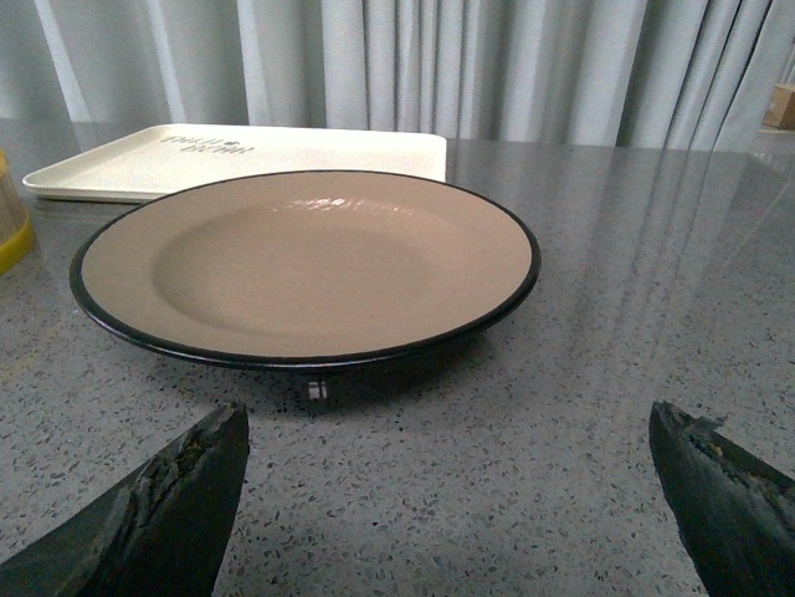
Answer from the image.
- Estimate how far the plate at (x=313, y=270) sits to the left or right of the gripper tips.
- left 5.6 cm
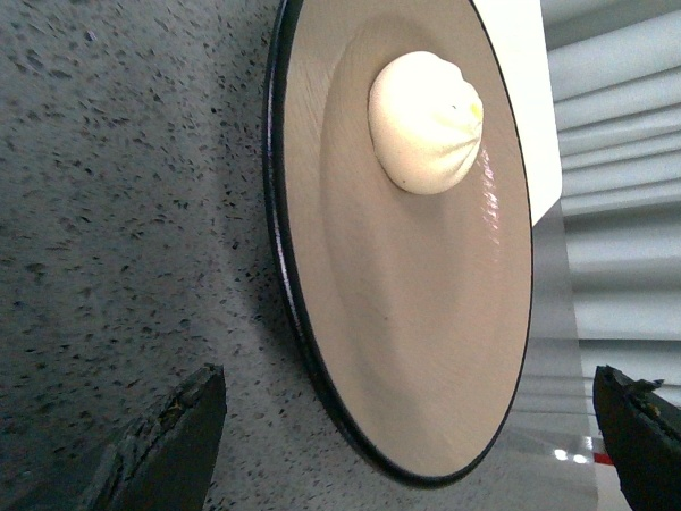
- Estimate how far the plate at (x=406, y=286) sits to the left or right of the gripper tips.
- right 1.2 cm
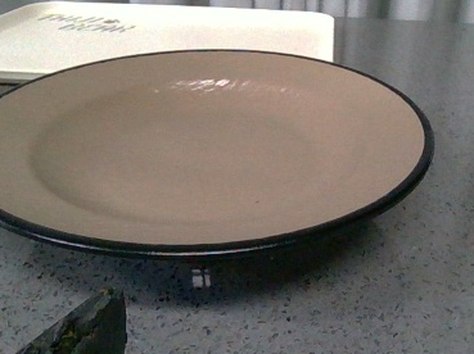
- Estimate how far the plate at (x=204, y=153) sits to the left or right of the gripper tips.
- left 5.0 cm
